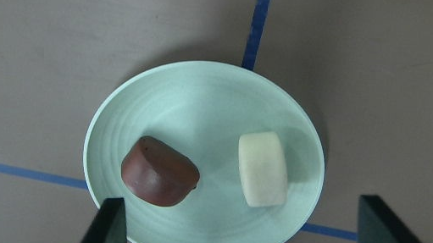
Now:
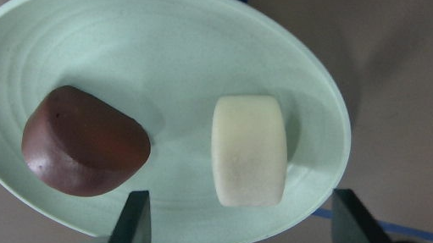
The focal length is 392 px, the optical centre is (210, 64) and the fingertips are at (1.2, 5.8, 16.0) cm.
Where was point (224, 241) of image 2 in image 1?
out of view
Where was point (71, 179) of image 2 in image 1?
[154, 188]
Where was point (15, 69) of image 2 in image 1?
[117, 127]
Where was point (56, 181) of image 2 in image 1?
[144, 193]
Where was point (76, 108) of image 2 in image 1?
[155, 146]
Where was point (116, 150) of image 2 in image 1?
[181, 170]
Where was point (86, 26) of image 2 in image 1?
[162, 96]
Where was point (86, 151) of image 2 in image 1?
[164, 167]
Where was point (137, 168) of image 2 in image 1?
[193, 186]
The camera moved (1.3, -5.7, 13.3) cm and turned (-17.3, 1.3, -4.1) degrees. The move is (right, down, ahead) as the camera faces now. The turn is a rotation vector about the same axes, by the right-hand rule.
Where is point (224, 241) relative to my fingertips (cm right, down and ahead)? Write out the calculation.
In image 1: out of view, so can't triangulate
Depth by eye ≈ 25.3 cm
Right of the camera = (x - centre x) · depth / focal length = (224 - 210) · 25.3 / 392 = 0.9 cm
Down from the camera = (y - centre y) · depth / focal length = (241 - 64) · 25.3 / 392 = 11.4 cm
Offset = (right, down, depth) - fingertips = (0.9, 11.4, 25.3) - (1.2, 5.8, 16.0) = (-0.3, 5.6, 9.3) cm
Is that point where the fingertips would close? no
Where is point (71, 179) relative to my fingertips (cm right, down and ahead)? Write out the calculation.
In image 1: (154, 188)
Lens distortion: small
With the camera's turn undone = (154, 188) rotated by (17.3, -1.3, 4.1) degrees = (143, 62)
Disparity in y = 62 - 179 = -117 px
Pixels from centre = 62 - 64 = -2 px
Depth = (focal length · move down - pixels from centre · move ahead) / disparity = (392 · (-5.7) - (-2) · 13.3) / (-117) = (-2234.4 - (-26.6)) / (-117) = -2207.8 / (-117) = 18.9 cm
Right of the camera = (x - centre x) · depth / focal length = (71 - 210) · 18.9 / 392 = -6.7 cm
Down from the camera = (y - centre y) · depth / focal length = (179 - 64) · 18.9 / 392 = 5.5 cm
Offset = (right, down, depth) - fingertips = (-6.7, 5.5, 18.9) - (1.2, 5.8, 16.0) = (-7.9, -0.3, 2.9) cm
Is that point where the fingertips would close? no
